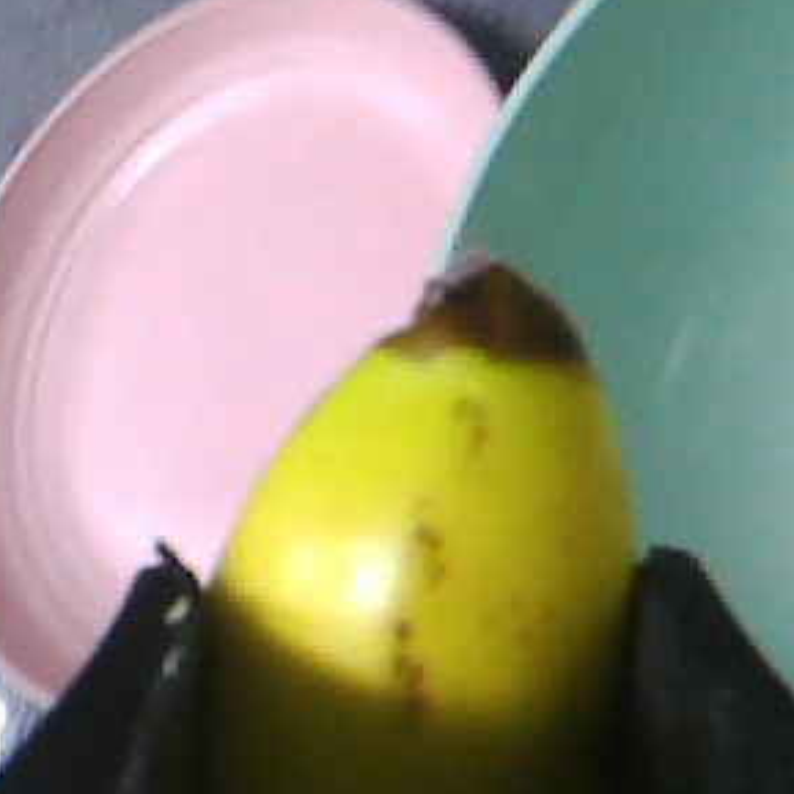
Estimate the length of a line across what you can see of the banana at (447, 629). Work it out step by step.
Actual span ≈ 3.3 cm
Edges: (208, 607), (618, 646)
Apparent span = √((618 - 208)² + (646 - 607)²) = 412 px
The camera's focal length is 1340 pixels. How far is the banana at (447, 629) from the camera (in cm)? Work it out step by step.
Distance = focal length · actual span / apparent span = 1340 · 3.3 / 412 = 10.7 cm
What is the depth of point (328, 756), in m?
0.099
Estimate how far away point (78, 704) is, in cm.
9.0
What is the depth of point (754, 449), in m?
0.261
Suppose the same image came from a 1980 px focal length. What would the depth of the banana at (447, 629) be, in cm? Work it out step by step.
Distance = focal length · actual span / apparent span = 1980 · 3.3 / 412 = 15.9 cm
